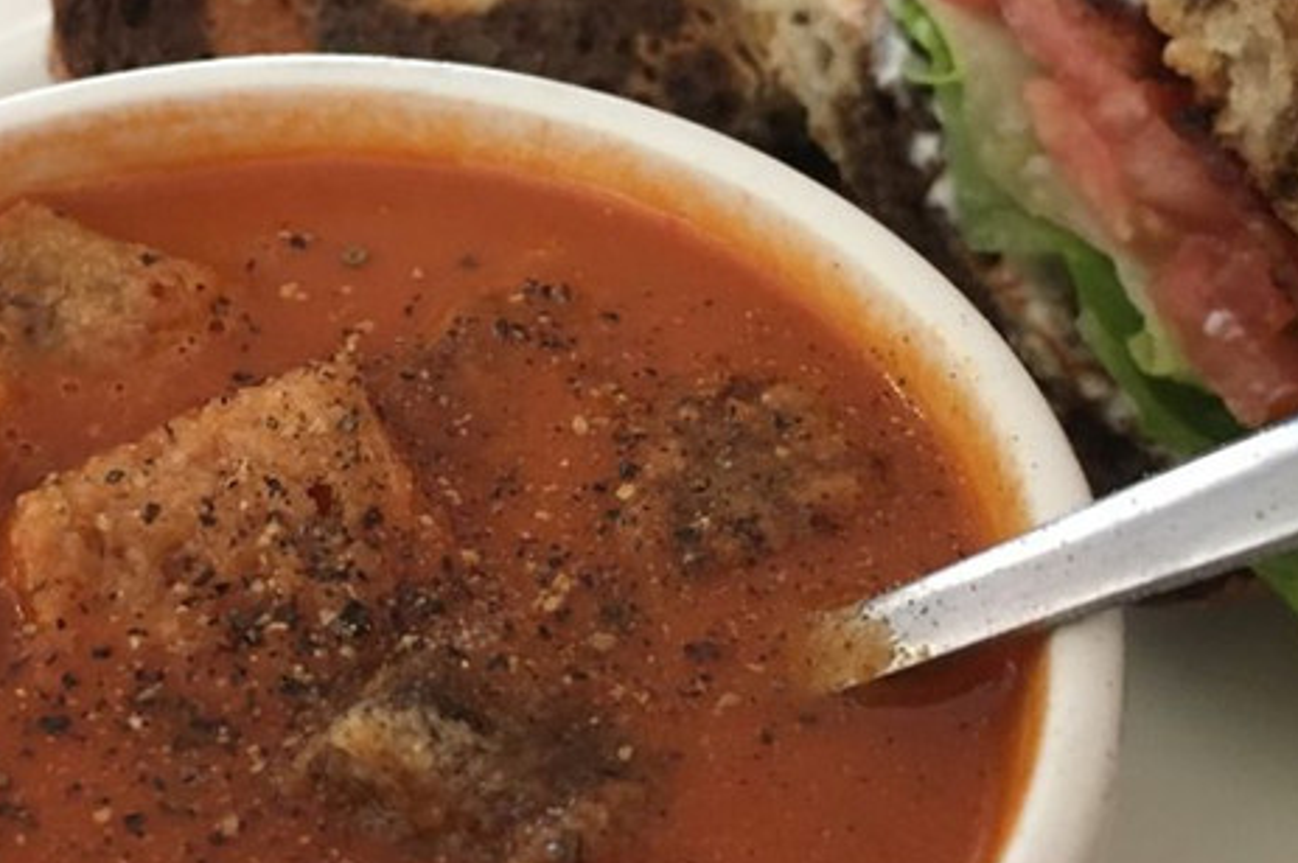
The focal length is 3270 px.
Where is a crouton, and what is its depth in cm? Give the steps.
Pixel: (231, 539)
Opposite edges: (18, 589), (416, 500)
Span in pixels = sqrt((416 - 18)^2 + (589 - 500)^2) = 408 px
Actual span ≈ 2.7 cm
Distance from the camera = focal length * actual span / span in pixels = 3270 * 2.7 / 408 = 21.6 cm
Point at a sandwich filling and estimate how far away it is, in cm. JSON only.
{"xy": [1066, 71], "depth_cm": 26.4}
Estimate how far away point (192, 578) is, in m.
0.214
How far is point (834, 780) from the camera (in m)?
0.202
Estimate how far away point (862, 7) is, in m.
0.279
